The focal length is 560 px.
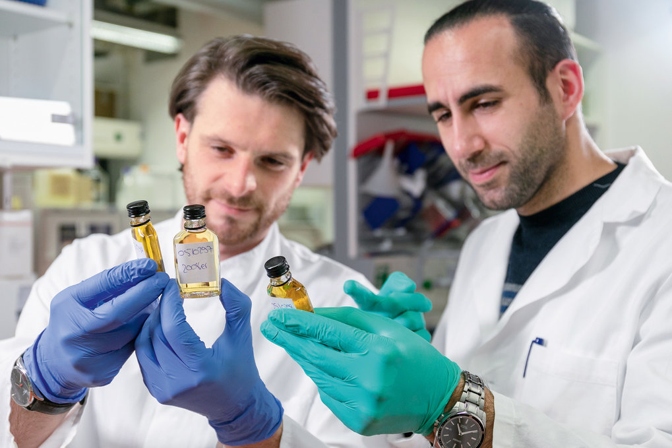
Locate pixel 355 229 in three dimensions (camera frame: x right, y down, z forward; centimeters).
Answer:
(9, 2, 242)

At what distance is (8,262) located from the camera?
7.02 ft

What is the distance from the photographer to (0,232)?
2.12 m

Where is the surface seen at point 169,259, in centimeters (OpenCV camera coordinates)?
(-38, 8, 125)

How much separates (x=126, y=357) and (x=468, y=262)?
3.23 feet

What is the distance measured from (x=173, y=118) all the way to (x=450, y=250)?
5.11 feet

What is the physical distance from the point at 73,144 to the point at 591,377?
1.95 meters

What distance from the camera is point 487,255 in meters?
1.46

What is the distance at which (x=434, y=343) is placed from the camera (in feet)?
4.94

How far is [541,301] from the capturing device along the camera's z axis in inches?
46.3

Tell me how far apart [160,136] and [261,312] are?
4382mm

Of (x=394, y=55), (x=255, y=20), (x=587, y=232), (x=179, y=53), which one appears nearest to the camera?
(x=587, y=232)

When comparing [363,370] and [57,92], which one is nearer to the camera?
[363,370]

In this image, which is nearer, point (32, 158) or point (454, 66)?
point (454, 66)

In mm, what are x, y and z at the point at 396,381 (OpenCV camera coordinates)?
(85, 222, 787)

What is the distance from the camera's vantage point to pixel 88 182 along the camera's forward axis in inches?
143

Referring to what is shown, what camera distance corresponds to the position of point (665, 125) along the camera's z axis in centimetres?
335

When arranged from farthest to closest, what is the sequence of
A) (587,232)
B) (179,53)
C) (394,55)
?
(179,53)
(394,55)
(587,232)

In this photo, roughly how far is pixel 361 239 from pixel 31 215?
135 cm

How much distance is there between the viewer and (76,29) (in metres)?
2.18

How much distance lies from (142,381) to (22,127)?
4.49ft

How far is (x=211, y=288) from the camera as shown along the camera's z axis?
2.69ft

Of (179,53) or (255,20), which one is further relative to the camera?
(179,53)
